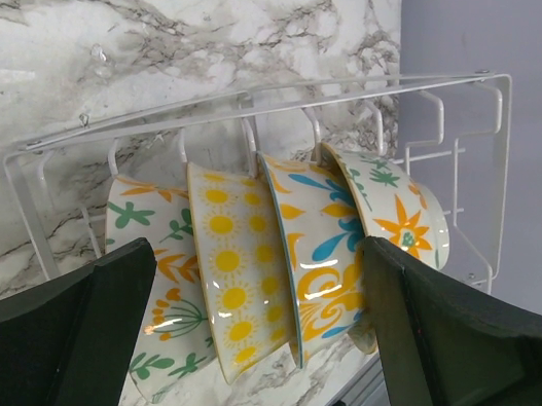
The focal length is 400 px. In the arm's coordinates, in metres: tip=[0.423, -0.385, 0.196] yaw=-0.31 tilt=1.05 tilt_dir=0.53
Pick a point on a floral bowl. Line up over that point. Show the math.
Floral bowl: pixel (174, 346)
Where the gripper would land: (197, 230)
Error right in the image ≈ -0.011 m
Error up in the image ≈ -0.052 m
Image right, in the arm's axes = (cos(yaw), sin(yaw)) = (cos(-0.31), sin(-0.31)) = (0.952, -0.305)
Image up, in the arm's axes = (-sin(yaw), cos(yaw)) = (0.305, 0.952)
Move = error right × image right + error up × image up = -0.011 × (0.952, -0.305) + (-0.052) × (0.305, 0.952) = (-0.026, -0.046) m
Goal = tip + move = (0.423, -0.385) + (-0.026, -0.046) = (0.397, -0.431) m
Length of the move = √((-0.026)² + (-0.046)²) = 0.053 m
Lined up before moving (within 0.02 m)? 0.053 ≥ 0.02, so no
